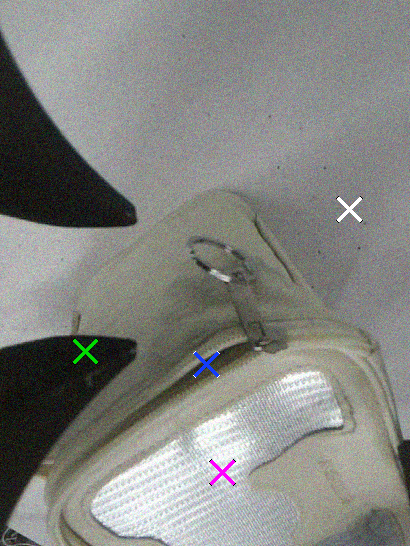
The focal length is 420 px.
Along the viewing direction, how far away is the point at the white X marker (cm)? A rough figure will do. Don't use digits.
Twenty-nine centimetres
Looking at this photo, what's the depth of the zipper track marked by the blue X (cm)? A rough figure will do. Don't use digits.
Fourteen centimetres
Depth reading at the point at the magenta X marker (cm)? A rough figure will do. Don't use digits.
Seventeen centimetres
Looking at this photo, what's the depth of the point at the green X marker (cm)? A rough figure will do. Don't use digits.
Ten centimetres
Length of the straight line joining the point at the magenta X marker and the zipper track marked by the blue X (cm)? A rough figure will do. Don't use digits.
Six centimetres
